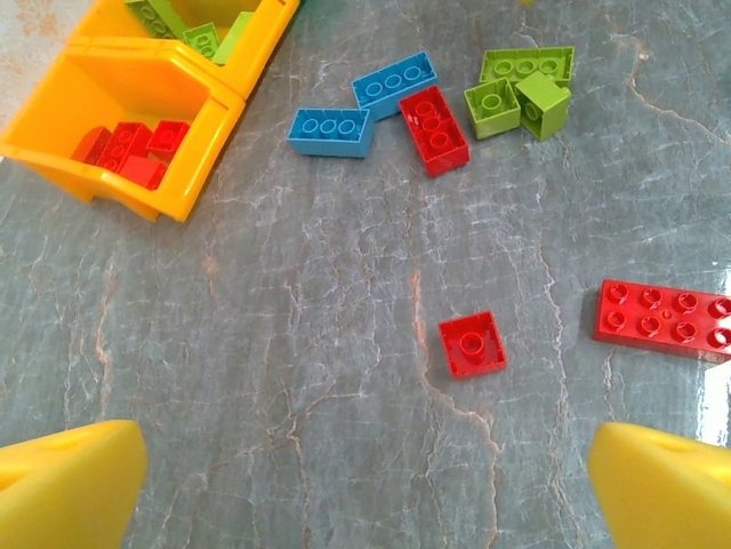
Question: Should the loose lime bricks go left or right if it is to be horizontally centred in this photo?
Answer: Left.

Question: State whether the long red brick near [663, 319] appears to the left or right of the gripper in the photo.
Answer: Right.

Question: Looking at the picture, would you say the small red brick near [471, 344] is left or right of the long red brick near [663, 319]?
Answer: Left.

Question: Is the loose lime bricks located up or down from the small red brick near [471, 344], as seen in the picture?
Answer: Up.

